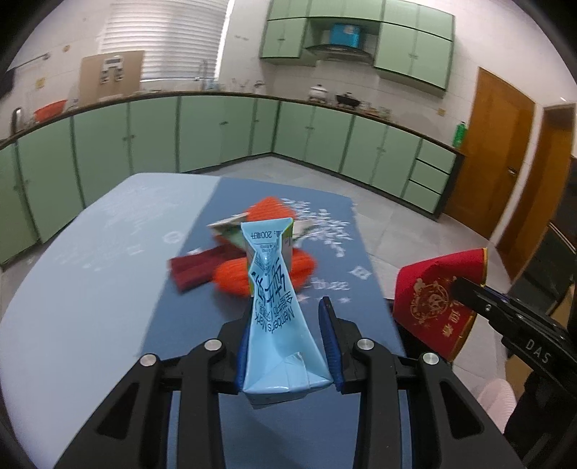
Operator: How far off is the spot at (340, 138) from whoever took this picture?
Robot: 2071 mm
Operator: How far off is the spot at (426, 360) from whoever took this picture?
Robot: 61 mm
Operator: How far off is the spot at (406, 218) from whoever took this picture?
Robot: 1776 mm
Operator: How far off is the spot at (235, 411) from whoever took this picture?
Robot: 141 mm
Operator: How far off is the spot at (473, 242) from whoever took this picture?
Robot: 1720 mm
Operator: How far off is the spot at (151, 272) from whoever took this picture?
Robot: 245 mm
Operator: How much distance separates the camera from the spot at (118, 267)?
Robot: 235 mm
